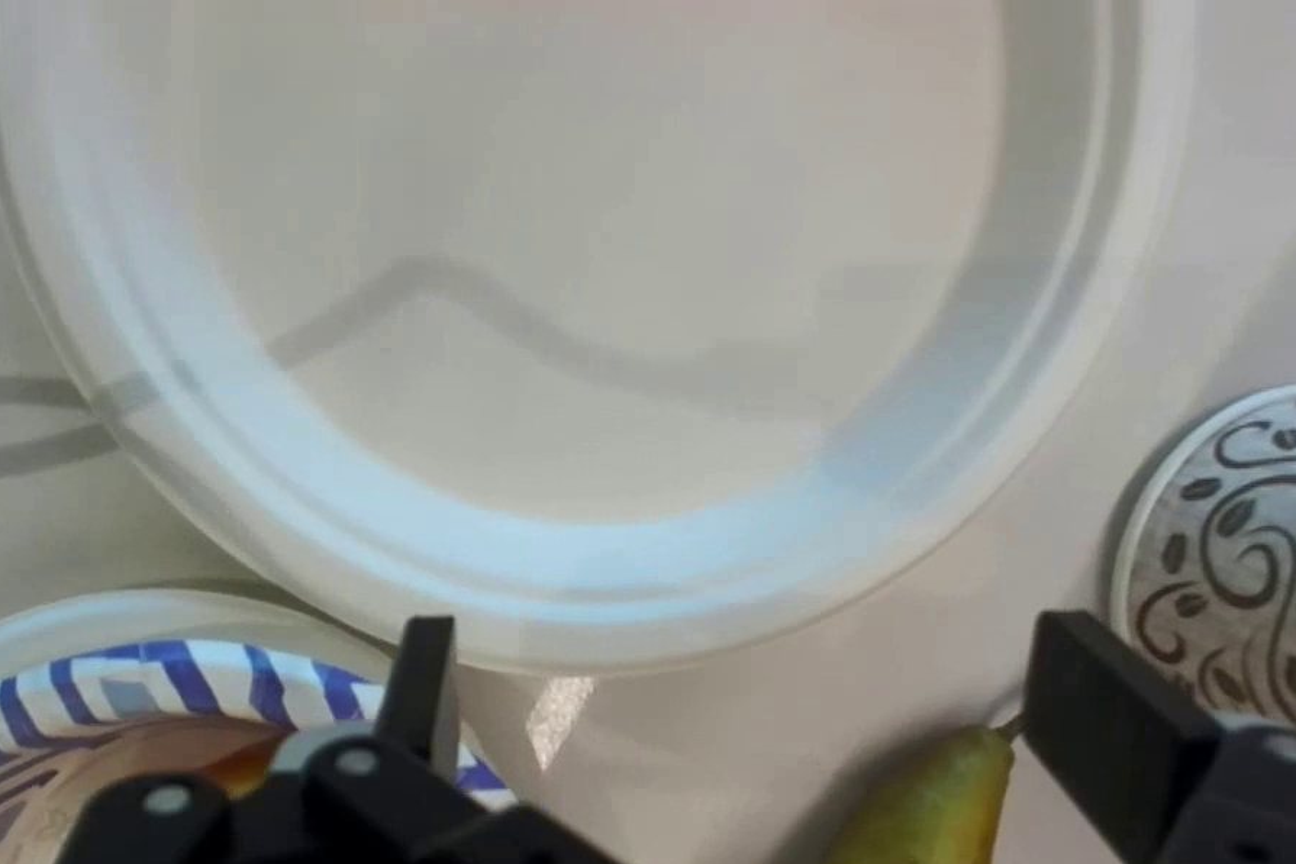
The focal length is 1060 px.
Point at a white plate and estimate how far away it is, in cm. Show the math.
Pixel: (577, 302)
Edges: (61, 335), (1103, 335)
Size in the image = 1103 − 61 = 1042 px
Real size ≈ 20.9 cm
Distance from the camera = focal length × real size / size in the image = 1060 × 20.9 / 1042 = 21.3 cm
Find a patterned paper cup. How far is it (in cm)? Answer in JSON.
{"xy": [1292, 555], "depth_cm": 21.4}
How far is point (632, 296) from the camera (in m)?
0.218
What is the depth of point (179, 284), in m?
0.206
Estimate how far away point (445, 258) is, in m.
0.213
